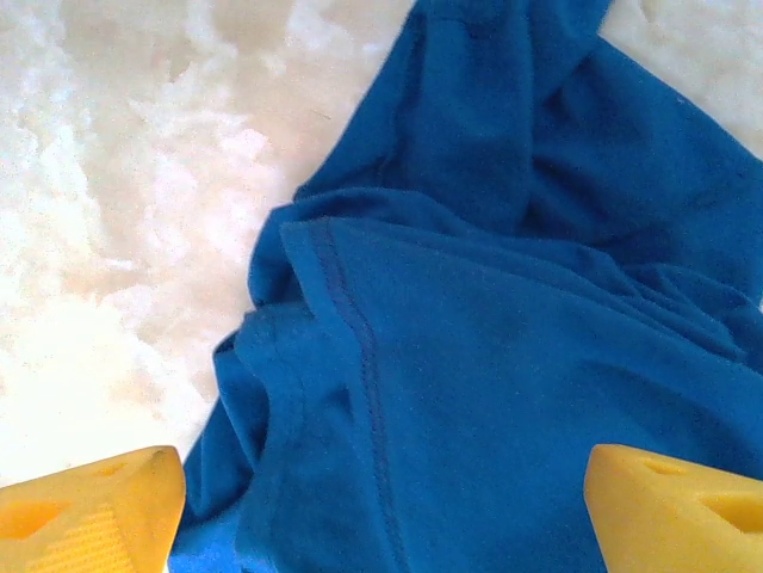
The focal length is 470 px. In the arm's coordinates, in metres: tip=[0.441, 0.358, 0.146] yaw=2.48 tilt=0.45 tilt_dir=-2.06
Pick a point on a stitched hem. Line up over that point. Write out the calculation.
Stitched hem: at (359, 359)
Spot straight below the gripper: (396, 408)
Gap right in the picture ≈ -0.013 m
Gap up in the picture ≈ 0.013 m
Picture right, in the arm's axes = (cos(yaw), sin(yaw)) = (cos(2.48), sin(2.48)) = (-0.789, 0.614)
Picture up, in the arm's axes = (-sin(yaw), cos(yaw)) = (-0.614, -0.789)
Move = gap right * picture right + gap up * picture up = -0.013 * (-0.789, 0.614) + 0.013 * (-0.614, -0.789) = (0.002, -0.018) m
Goal = tip + move = (0.441, 0.358) + (0.002, -0.018) = (0.443, 0.340) m
Length of the move = sqrt(0.002^2 + (-0.018)^2) = 0.018 m
Lined up to begin with (within 0.02 m)? 0.018 < 0.02, so yes
